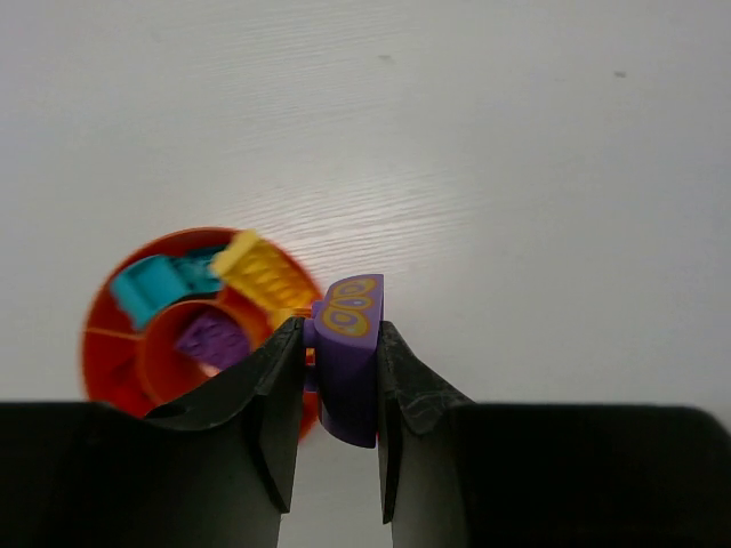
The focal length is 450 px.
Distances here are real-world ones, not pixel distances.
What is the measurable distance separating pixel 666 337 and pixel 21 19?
1.940ft

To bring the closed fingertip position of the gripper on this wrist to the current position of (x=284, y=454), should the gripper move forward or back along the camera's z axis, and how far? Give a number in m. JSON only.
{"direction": "back", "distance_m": 0.045}

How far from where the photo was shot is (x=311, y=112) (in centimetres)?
36.8

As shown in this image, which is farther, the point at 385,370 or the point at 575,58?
the point at 575,58

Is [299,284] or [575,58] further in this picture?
[575,58]

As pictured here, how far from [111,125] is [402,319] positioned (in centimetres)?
28.2

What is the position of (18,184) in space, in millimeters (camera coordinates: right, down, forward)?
(-267, -74, 350)

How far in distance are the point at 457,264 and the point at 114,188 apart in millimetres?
282

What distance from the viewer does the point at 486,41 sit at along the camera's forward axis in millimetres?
381

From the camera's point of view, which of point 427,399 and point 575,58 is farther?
point 575,58

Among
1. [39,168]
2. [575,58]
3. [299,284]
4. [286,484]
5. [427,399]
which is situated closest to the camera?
[427,399]

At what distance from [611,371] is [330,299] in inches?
12.67

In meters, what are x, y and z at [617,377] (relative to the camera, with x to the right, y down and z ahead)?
(0.217, 0.082, 0.371)

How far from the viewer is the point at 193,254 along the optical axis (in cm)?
28.6

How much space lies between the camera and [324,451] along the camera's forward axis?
35.3 centimetres

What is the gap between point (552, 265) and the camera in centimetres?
37.3

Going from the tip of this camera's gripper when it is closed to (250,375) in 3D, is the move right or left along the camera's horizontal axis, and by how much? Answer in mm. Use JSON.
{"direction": "left", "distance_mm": 17}

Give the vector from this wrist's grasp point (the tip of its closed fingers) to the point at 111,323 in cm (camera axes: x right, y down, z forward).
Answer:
(-14.3, 1.1, 12.0)

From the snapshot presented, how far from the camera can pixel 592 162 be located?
38.0 cm

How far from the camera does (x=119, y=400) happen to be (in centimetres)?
27.4

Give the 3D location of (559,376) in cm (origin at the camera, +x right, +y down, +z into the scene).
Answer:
(16.7, 8.1, 36.8)

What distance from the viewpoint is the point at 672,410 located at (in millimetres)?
34

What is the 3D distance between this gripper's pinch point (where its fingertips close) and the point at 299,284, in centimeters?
14.0

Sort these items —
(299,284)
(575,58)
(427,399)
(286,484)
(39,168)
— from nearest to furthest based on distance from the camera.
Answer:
(427,399) → (286,484) → (299,284) → (39,168) → (575,58)

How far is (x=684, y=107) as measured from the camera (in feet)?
1.274

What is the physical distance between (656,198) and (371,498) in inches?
13.67

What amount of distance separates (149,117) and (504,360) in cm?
35.0
